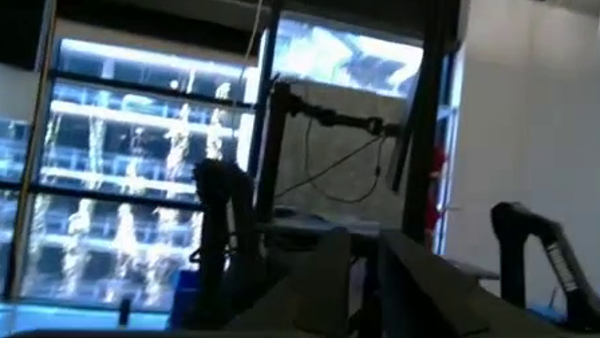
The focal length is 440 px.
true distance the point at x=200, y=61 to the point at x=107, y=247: 168 cm
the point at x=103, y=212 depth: 350 cm
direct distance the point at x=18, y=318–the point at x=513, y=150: 408 cm
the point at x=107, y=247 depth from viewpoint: 350 cm
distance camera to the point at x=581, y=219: 361 cm
